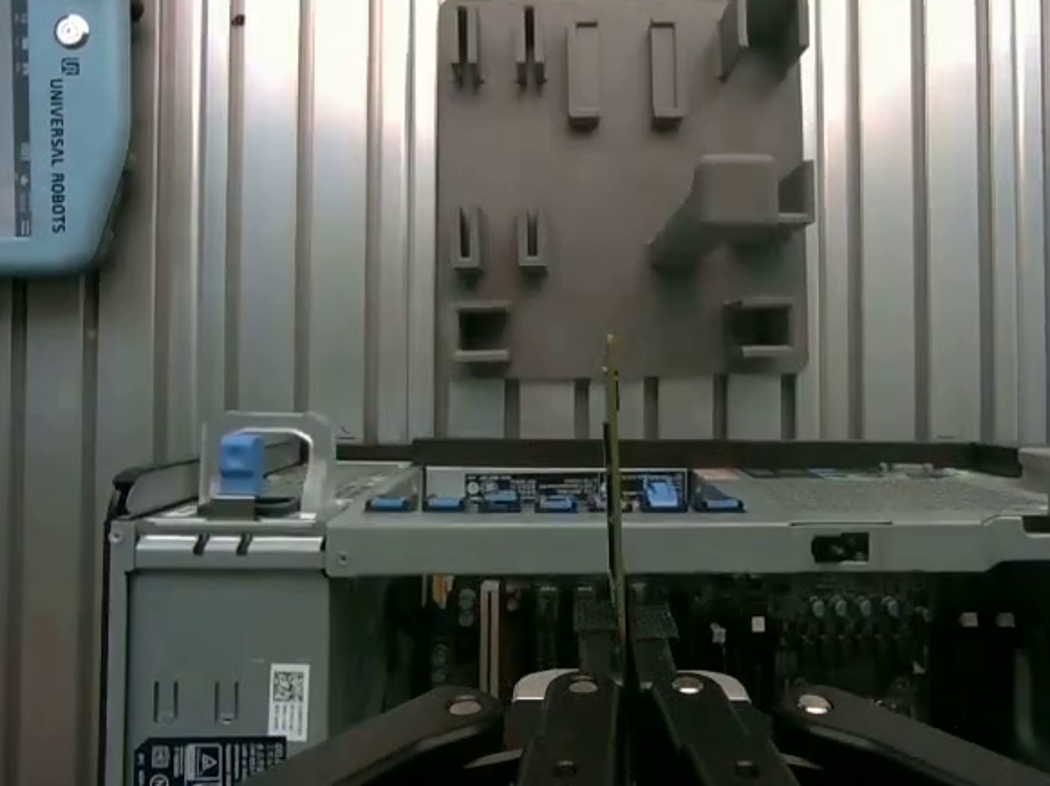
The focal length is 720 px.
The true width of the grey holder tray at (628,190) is 0.204m.
